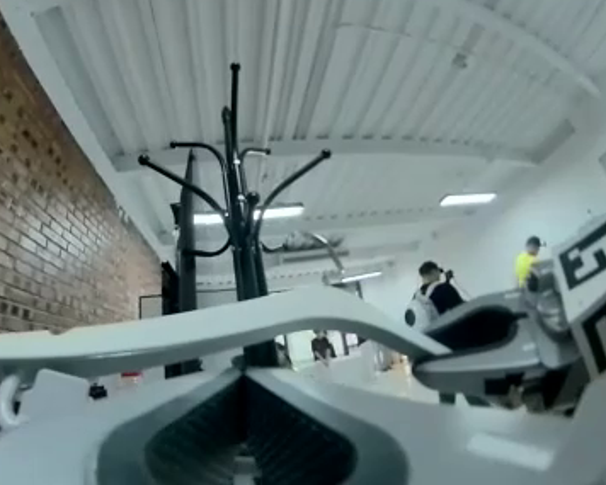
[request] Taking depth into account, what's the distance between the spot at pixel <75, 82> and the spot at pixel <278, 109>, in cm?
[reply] Looks like 148.0 cm.
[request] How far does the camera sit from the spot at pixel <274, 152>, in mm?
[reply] Somewhere near 2148 mm.
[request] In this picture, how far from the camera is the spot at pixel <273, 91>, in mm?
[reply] It's roughly 1588 mm from the lens.
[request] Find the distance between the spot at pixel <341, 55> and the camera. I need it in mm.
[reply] Somewhere near 1586 mm.
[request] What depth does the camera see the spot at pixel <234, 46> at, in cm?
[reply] Roughly 133.2 cm.
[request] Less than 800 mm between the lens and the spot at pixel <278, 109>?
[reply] No
